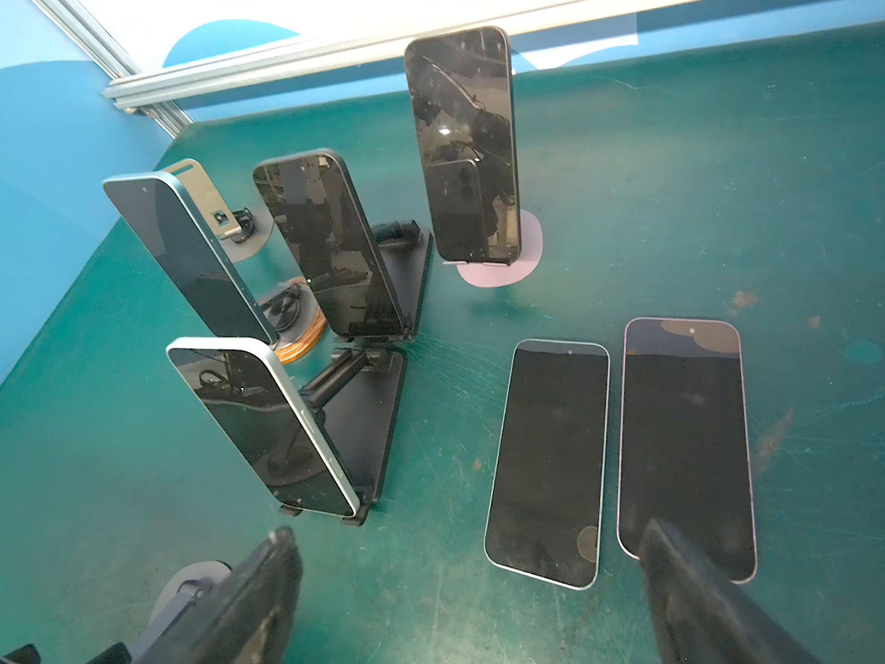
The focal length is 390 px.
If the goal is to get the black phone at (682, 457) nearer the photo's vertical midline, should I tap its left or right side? right
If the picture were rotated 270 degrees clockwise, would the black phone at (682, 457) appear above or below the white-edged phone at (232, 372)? above
